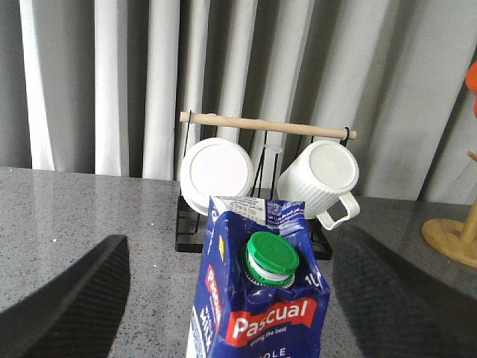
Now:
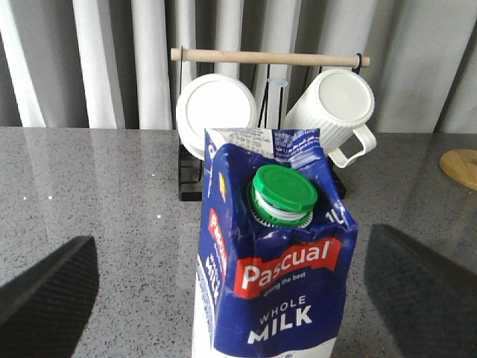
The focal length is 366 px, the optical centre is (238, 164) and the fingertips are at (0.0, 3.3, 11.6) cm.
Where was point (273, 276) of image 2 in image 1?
[259, 328]
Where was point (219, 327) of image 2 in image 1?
out of view
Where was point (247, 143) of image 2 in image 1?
[244, 211]
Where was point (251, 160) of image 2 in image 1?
[246, 226]
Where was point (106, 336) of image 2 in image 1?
out of view
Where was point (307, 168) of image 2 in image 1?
[292, 236]
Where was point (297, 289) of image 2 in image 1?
[279, 341]
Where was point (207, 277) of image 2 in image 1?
[201, 327]
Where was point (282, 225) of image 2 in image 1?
[269, 284]
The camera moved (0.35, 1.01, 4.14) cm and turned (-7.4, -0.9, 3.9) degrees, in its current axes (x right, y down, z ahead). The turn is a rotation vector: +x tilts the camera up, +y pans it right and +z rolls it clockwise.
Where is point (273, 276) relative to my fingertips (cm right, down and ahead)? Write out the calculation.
Match in image 1: (259, 328)
Lens distortion: small
Corrected for the turn = (259, 328) rotated by (7.4, 0.9, -3.9) degrees = (273, 272)
Shift in y = 272 - 276 = -4 px, too small to triangulate
Depth by eye ≈ 16.3 cm
Right of the camera = (x - centre x) * depth / focal length = (273 - 238) * 16.3 / 366 = 1.6 cm
Down from the camera = (y - centre y) * depth / focal length = (276 - 164) * 16.3 / 366 = 5.0 cm
Offset = (right, down, depth) - fingertips = (1.6, 5.0, 16.3) - (0.0, 3.3, 11.6) = (1.6, 1.7, 4.7) cm
Would closing now pinch that exact spot? no
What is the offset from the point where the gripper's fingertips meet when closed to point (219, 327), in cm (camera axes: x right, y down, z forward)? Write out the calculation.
Match in image 1: out of view, so can't triangulate
Depth by eye ≈ 17.9 cm
Right of the camera = (x - centre x) * depth / focal length = (219 - 238) * 17.9 / 366 = -0.9 cm
Down from the camera = (y - centre y) * depth / focal length = (327 - 164) * 17.9 / 366 = 8.0 cm
Offset = (right, down, depth) - fingertips = (-0.9, 8.0, 17.9) - (0.0, 3.3, 11.6) = (-0.9, 4.7, 6.3) cm
Would closing now pinch that exact spot? no
